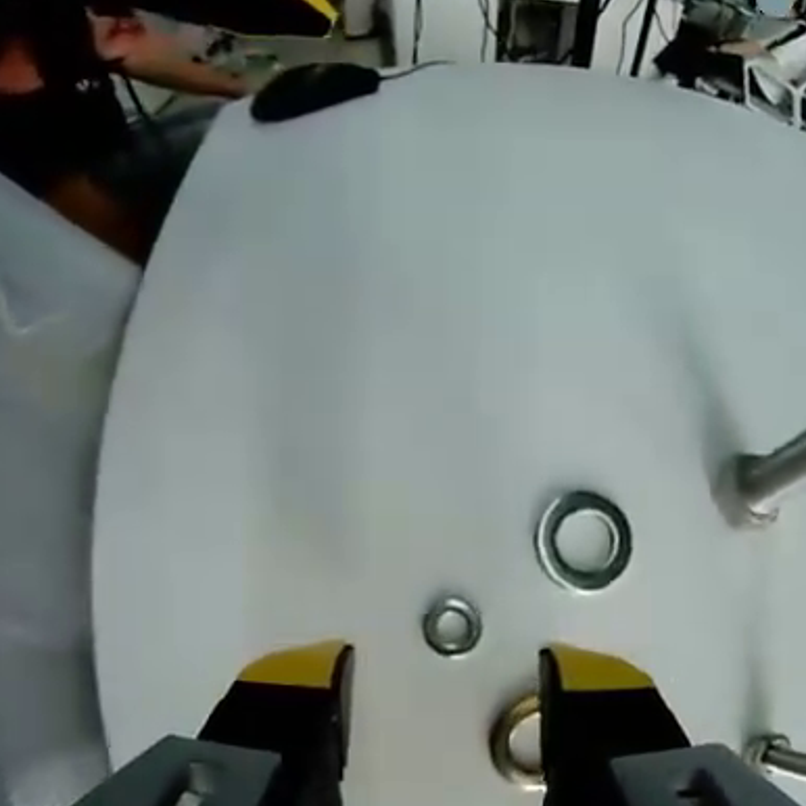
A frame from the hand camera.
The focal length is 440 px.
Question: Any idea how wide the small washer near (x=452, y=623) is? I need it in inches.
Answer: 0.8in

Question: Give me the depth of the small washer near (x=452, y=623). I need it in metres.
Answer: 0.139m

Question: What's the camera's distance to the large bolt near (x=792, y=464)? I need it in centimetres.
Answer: 10.9cm

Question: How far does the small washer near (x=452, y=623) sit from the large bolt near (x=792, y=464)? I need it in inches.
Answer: 5.0in

